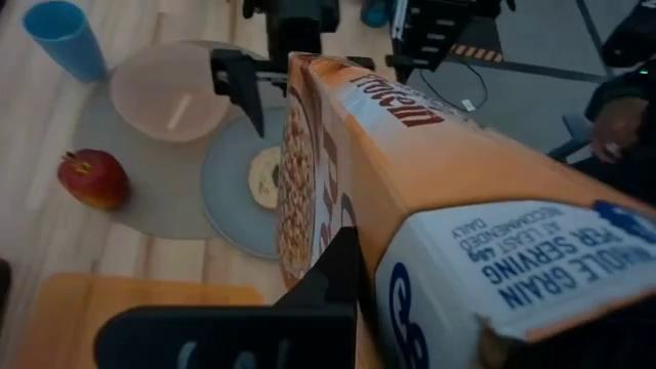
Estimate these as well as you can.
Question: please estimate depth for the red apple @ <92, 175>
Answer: Looks like 16.7 in.

